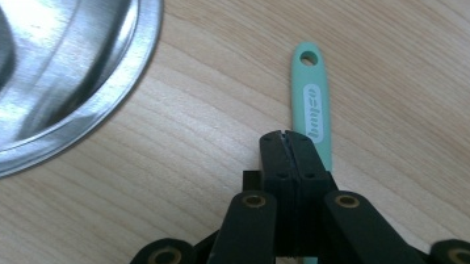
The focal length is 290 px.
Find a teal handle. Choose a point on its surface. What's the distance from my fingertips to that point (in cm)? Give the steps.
Where the fingertips would meet: at (280, 153), depth ≈ 11.2 cm
Teal handle: at (310, 83), depth ≈ 11.8 cm
Forward = object depth - fingertip depth = 11.8 - 11.2 = 0.6 cm
Right of the fingertips ≈ 1.3 cm
Down from the fingertips ≈ -2.8 cm
Distance = √(forward² + right² + down²) = √(0.6² + 1.3² + (-2.8)²) = 3.1 cm
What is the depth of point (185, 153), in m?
0.112
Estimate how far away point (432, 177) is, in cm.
11.7
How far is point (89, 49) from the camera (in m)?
0.119
